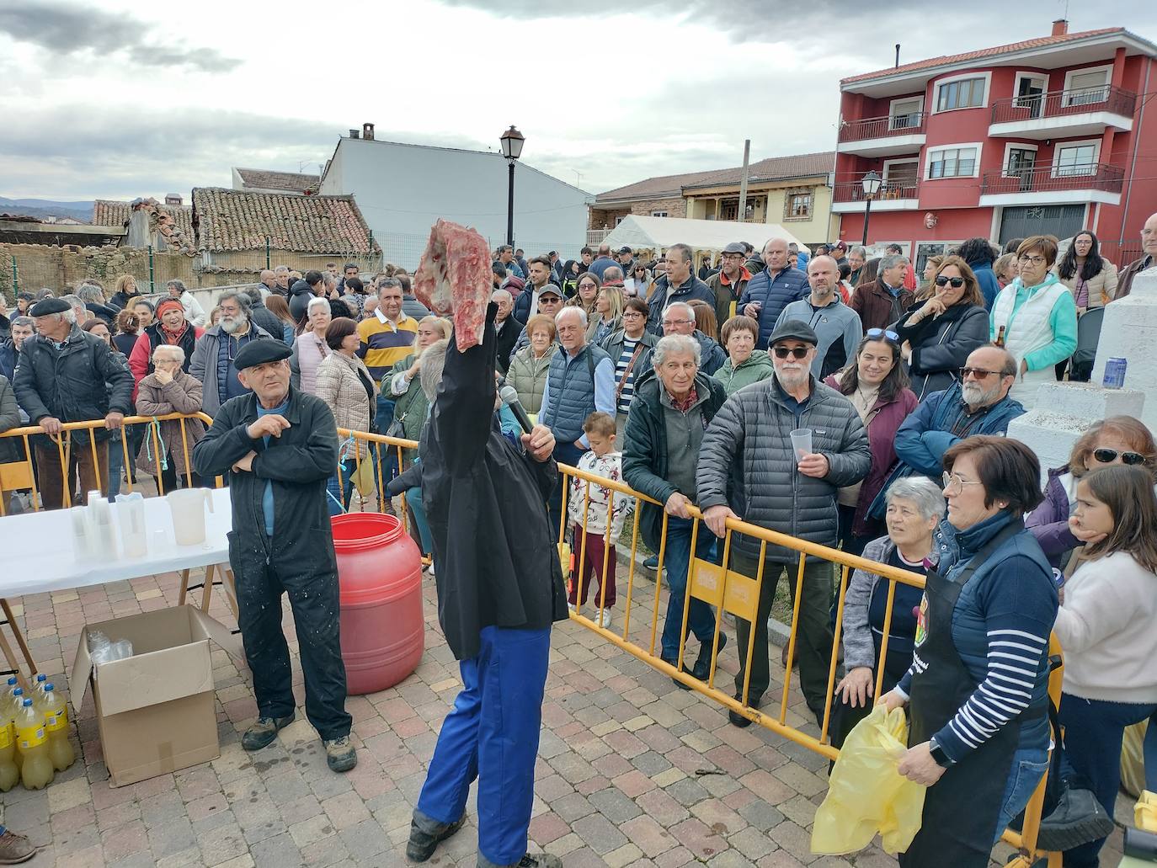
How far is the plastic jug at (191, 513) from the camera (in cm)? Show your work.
Opposite edges: (188, 488), (188, 546)
Real size ≈ 31.7 cm
Size in pixels = 546 - 488 = 58 px
Focal length ≈ 730 px
Depth = focal length * real size / size in pixels = 730 * 31.7 / 58 = 399.0 cm
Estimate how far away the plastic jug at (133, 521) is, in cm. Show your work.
Opposite edges: (128, 494), (136, 558)
Real size ≈ 33.8 cm
Size in pixels = sqrt((136 - 128)^2 + (558 - 494)^2) = 64 px
Depth = focal length * real size / size in pixels = 730 * 33.8 / 64 = 385.5 cm
